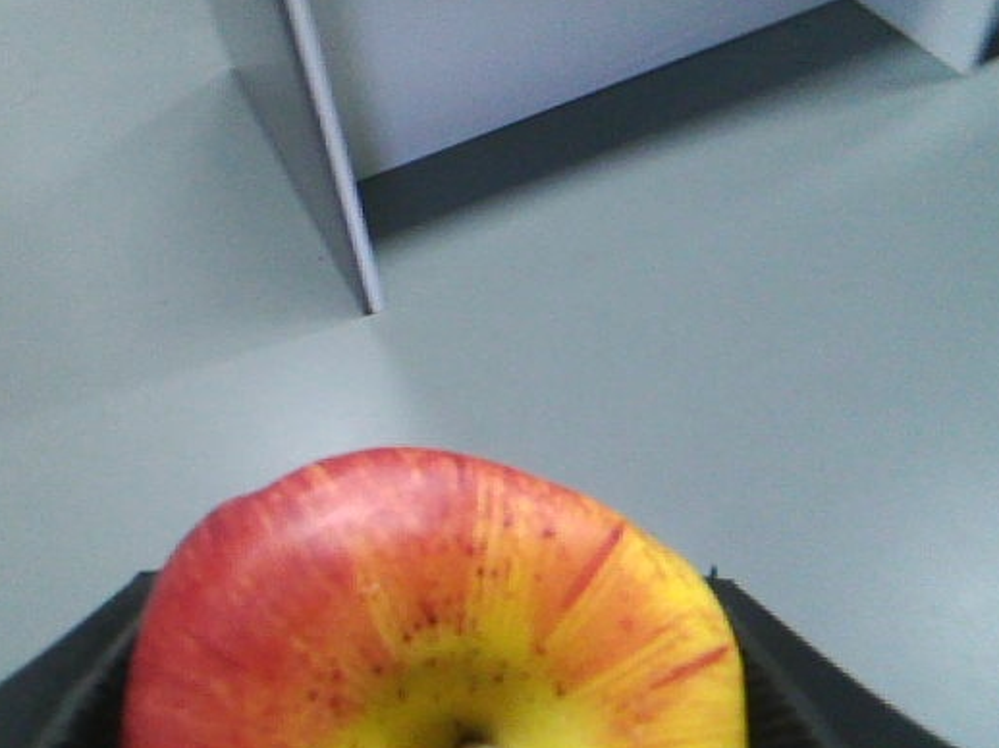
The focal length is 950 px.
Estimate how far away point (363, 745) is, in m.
0.089
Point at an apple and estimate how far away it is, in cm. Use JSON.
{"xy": [423, 677], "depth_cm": 9.1}
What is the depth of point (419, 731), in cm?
9.1
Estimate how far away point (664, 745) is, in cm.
8.9
